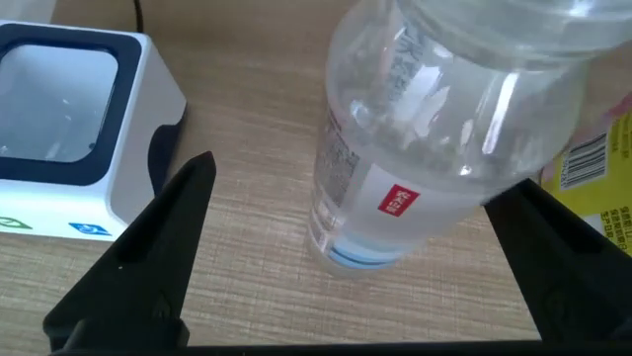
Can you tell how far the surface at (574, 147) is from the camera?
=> 9.2 inches
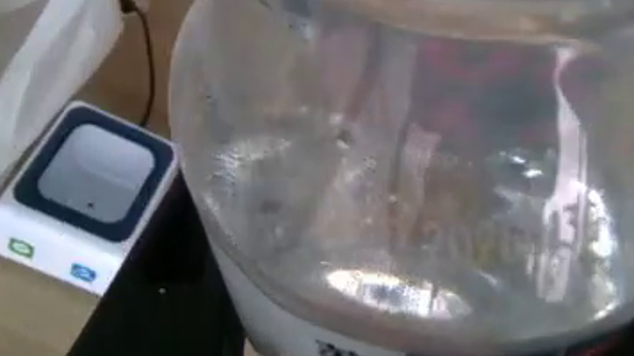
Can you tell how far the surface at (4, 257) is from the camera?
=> 17.1 inches
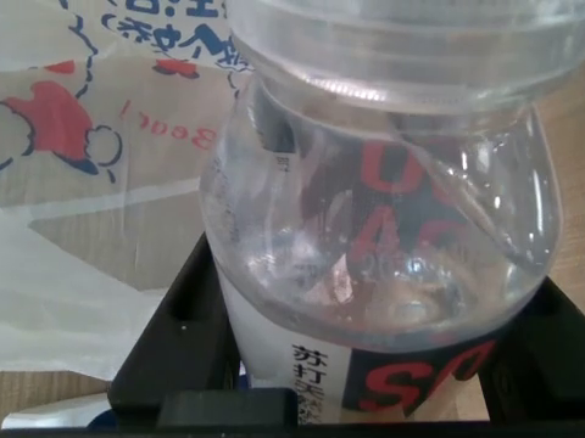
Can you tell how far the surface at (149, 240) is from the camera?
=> 9.8 inches
